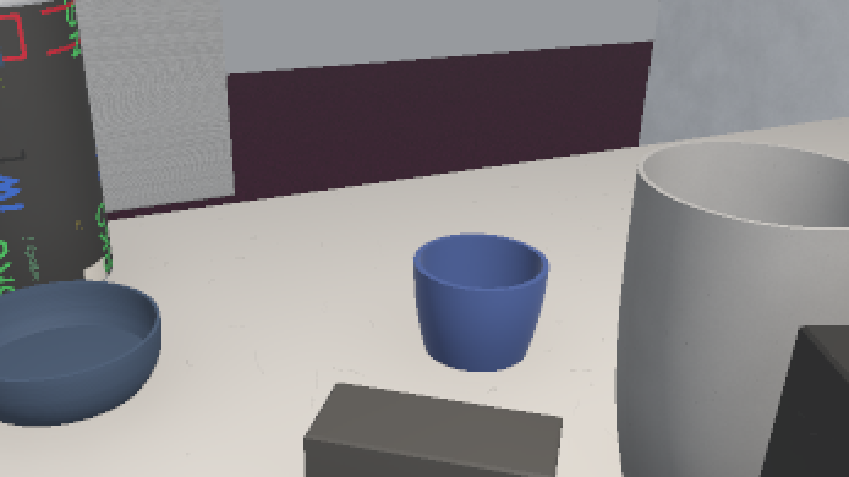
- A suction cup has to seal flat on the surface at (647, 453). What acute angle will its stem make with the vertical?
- 80°
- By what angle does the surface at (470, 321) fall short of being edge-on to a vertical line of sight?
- 6°
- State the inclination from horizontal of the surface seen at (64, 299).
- 84°
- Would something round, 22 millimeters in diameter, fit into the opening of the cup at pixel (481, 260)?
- yes
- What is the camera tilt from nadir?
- 66°
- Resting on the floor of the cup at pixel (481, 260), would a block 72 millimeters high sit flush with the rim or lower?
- no
